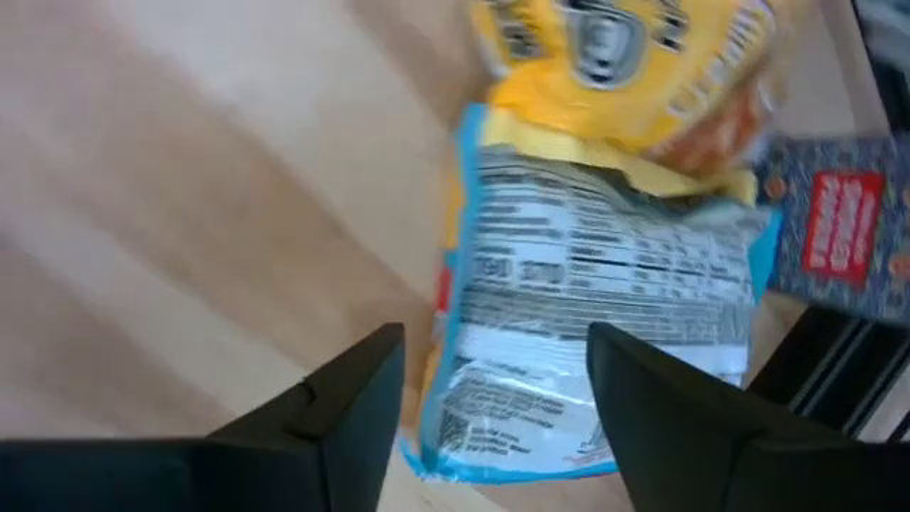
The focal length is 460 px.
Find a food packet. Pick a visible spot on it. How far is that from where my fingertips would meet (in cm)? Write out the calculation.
Where the fingertips would meet: at (501, 340), depth ≈ 11.0 cm
Food packet: at (576, 253), depth ≈ 12.7 cm
Ahead = object depth - fingertip depth = 12.7 - 11.0 = 1.7 cm
Right of the fingertips ≈ 2.2 cm
Down from the fingertips ≈ -2.1 cm
Distance = sqrt(ahead^2 + right^2 + down^2) = sqrt(1.7^2 + 2.2^2 + (-2.1)^2) = 3.5 cm
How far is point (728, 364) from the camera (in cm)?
15.6
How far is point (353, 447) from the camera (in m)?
0.068
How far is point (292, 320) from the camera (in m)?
0.140
